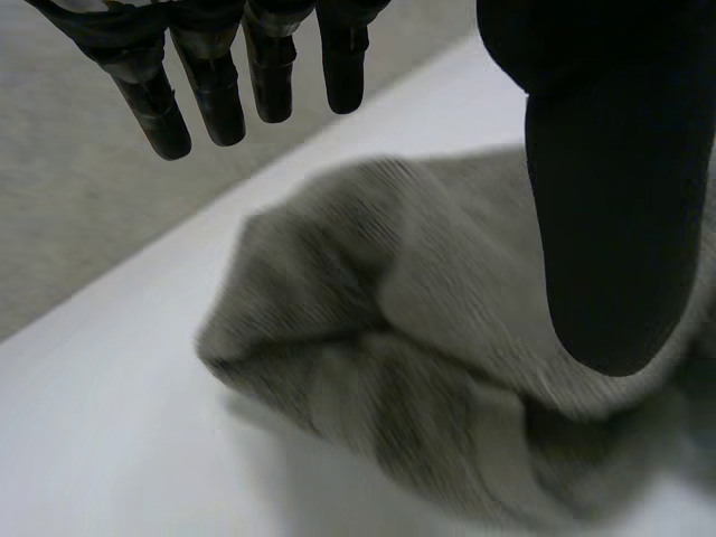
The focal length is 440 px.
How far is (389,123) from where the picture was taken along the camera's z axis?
25.68 inches

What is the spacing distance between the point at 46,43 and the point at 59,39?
16 mm

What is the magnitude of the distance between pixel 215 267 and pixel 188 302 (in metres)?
0.060

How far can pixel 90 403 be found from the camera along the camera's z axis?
14.18 inches

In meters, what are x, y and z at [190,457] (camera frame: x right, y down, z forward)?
(-0.105, 0.115, 0.271)

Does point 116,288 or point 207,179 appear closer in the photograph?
point 116,288

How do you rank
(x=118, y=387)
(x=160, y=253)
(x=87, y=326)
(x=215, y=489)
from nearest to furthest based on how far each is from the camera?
(x=215, y=489)
(x=118, y=387)
(x=87, y=326)
(x=160, y=253)

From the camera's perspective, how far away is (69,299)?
617mm

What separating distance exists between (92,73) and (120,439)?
1.642 feet

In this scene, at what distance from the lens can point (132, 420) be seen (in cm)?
31.8

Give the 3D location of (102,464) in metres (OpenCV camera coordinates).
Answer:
(-0.172, 0.129, 0.291)

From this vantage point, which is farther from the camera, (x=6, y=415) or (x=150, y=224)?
(x=150, y=224)

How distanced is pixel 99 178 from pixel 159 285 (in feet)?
0.727

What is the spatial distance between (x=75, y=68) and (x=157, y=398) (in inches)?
18.93

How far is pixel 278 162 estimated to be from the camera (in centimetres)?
72.7

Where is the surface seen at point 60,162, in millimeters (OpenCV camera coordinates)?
(-397, -146, 580)

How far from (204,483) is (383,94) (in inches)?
28.92

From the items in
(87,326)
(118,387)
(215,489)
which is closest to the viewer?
(215,489)

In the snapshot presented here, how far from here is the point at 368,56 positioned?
0.792 meters

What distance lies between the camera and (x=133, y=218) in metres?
0.645

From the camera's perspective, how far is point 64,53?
55.3cm

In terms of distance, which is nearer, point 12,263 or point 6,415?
point 6,415

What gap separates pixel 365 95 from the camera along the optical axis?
0.804 m
